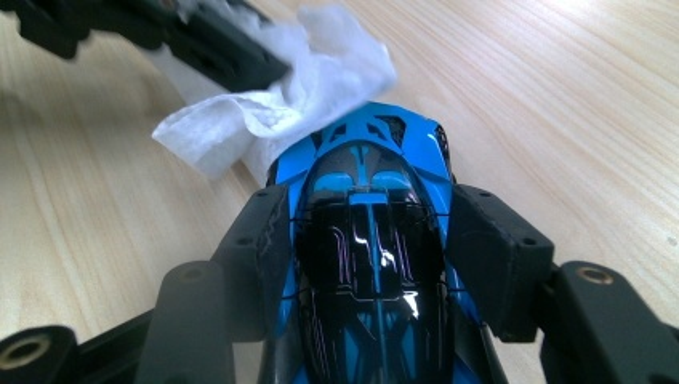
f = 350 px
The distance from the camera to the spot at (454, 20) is 20.9 centimetres.
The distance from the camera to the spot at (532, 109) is 17.0 centimetres.
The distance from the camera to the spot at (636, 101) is 17.3 centimetres.
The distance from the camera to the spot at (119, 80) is 18.0 centimetres.
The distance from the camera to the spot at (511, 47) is 19.6 centimetres.
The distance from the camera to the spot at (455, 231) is 8.9 centimetres.
